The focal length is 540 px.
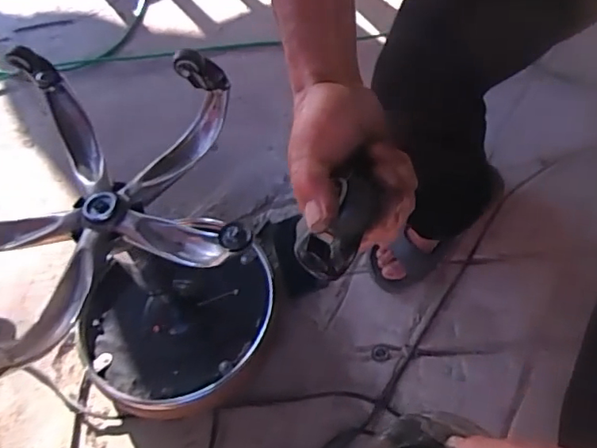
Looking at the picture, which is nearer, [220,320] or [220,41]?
[220,320]

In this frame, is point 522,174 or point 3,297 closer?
point 522,174

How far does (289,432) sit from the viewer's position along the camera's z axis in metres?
0.885

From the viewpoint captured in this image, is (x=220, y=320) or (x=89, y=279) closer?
(x=89, y=279)

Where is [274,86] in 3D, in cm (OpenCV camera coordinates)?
(-5.3, -33.4, 130.2)

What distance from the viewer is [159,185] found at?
0.736 metres

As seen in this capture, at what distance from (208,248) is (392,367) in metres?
0.430

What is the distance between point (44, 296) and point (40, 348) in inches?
22.00

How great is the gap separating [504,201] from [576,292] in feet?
0.646

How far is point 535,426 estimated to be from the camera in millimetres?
826

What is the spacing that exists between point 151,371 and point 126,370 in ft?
0.149

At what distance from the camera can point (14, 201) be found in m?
1.239

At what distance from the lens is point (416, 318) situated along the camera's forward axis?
93.3cm

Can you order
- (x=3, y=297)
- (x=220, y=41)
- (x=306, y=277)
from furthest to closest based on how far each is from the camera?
1. (x=220, y=41)
2. (x=3, y=297)
3. (x=306, y=277)

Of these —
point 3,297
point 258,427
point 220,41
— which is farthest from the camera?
point 220,41

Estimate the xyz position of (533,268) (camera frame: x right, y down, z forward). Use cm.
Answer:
(40.8, 7.6, 92.0)

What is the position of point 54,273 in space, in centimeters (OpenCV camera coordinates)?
(-47.8, 9.5, 112.8)

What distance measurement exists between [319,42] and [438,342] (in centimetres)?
67.5

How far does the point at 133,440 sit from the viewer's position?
0.940 meters

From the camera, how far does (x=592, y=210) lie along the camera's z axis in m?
0.903

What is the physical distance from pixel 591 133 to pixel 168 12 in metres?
1.116

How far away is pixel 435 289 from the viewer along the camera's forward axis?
3.111 ft

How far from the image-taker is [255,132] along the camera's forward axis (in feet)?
4.016
